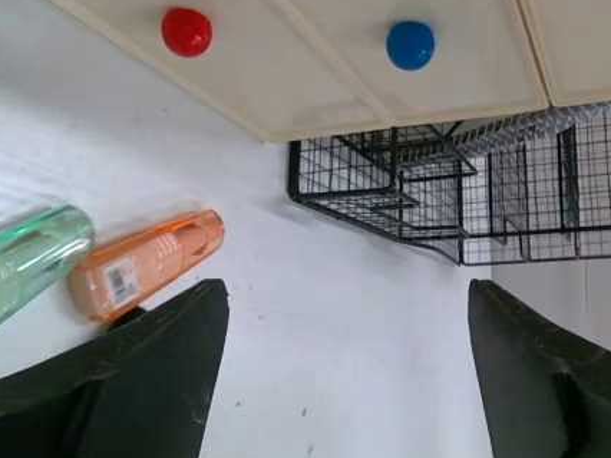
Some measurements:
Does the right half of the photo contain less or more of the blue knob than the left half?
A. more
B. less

A

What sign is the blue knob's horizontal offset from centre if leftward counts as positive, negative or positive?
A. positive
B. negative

B

